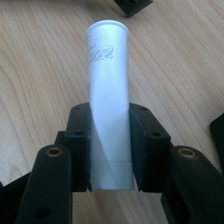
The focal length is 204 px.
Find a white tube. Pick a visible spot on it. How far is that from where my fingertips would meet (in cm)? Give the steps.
Where the fingertips would meet: at (104, 123), depth ≈ 11.2 cm
White tube: at (107, 99), depth ≈ 10.0 cm
Ahead = object depth - fingertip depth = 10.0 - 11.2 = -1.2 cm
Right of the fingertips ≈ 0.1 cm
Down from the fingertips ≈ -1.3 cm
Distance = √(ahead² + right² + down²) = √((-1.2)² + 0.1² + (-1.3)²) = 1.8 cm
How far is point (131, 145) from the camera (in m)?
0.092
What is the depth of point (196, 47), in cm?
17.8
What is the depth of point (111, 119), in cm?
9.6
